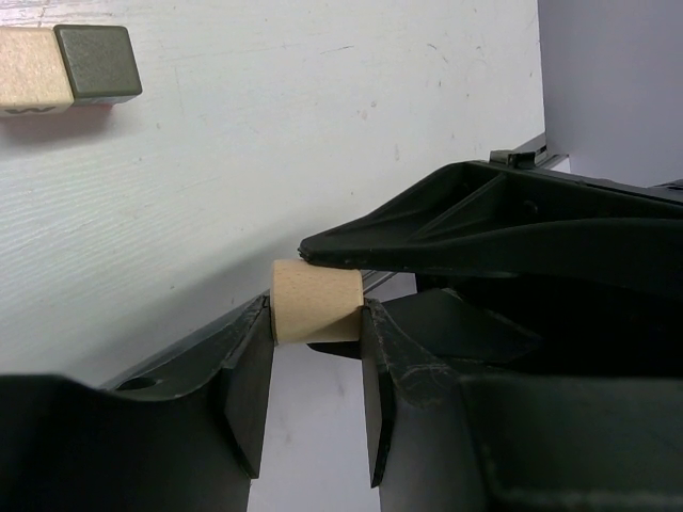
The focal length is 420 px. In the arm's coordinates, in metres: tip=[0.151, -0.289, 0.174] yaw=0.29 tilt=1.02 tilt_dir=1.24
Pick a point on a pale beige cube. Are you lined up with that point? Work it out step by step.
Pale beige cube: at (34, 80)
Where the gripper would land if lowered straight down: (318, 307)
Gap right in the image ≈ -0.066 m
Gap up in the image ≈ 0.086 m
Image right, in the arm's axes = (cos(yaw), sin(yaw)) = (cos(0.29), sin(0.29)) = (0.958, 0.286)
Image up, in the arm's axes = (-sin(yaw), cos(yaw)) = (-0.286, 0.958)
Move = gap right × image right + gap up × image up = -0.066 × (0.958, 0.286) + 0.086 × (-0.286, 0.958) = (-0.088, 0.064) m
Goal = tip + move = (0.151, -0.289) + (-0.088, 0.064) = (0.063, -0.225) m
Length of the move = √((-0.088)² + 0.064²) = 0.109 m
Lined up (within 0.02 m)? 0.109 ≥ 0.02, so no
